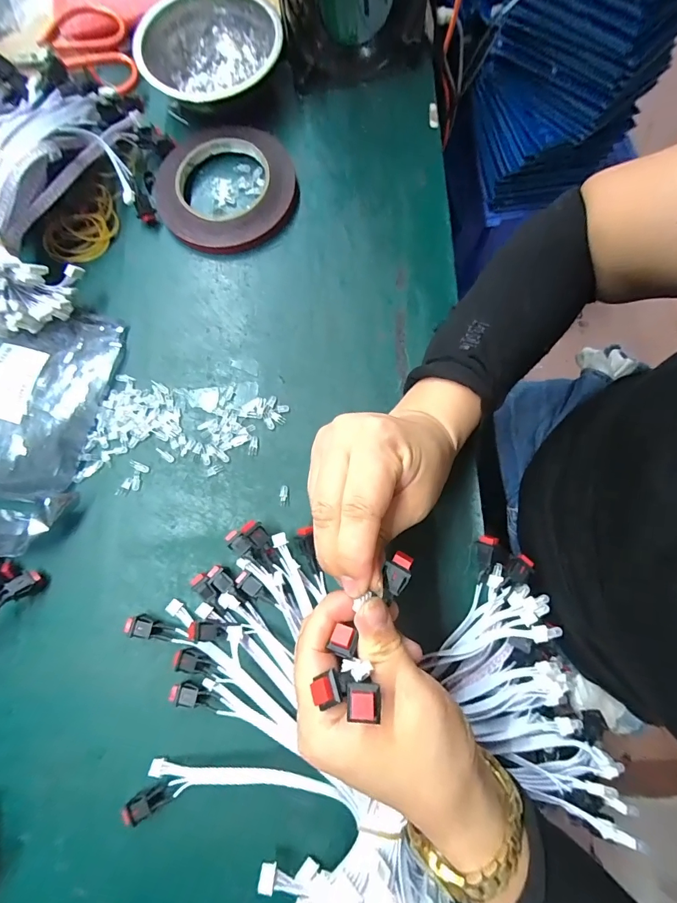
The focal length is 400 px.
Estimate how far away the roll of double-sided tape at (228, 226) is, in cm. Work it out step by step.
Endpoints: (153, 189), (297, 189)
True span ≈ 12.6 cm
Span in the image = 297 - 153 = 144 px
Depth = focal length · true span / span in the image = 400 · 12.6 / 144 = 35.0 cm
